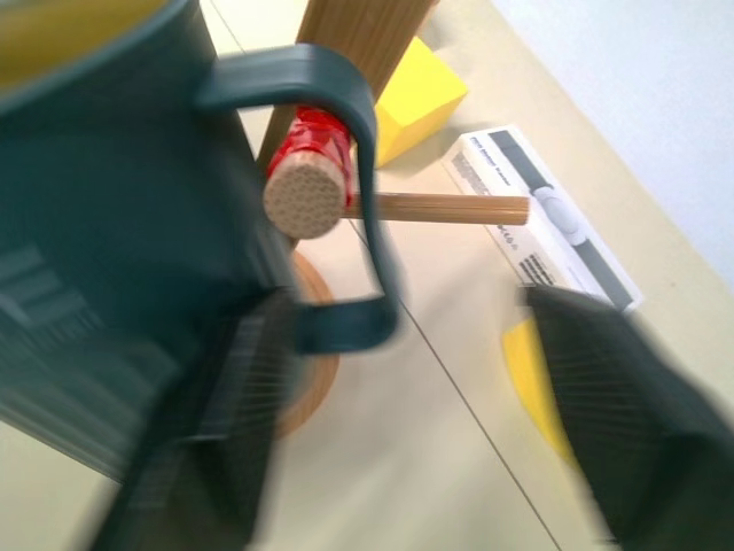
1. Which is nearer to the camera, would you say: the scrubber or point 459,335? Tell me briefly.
I don't see any scrubber in this image.
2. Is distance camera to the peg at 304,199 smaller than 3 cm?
No.
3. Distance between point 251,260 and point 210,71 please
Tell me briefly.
The distance separating point 251,260 and point 210,71 is roughly 3.4 cm.
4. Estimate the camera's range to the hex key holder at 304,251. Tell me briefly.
The camera can't see the hex key holder from here.
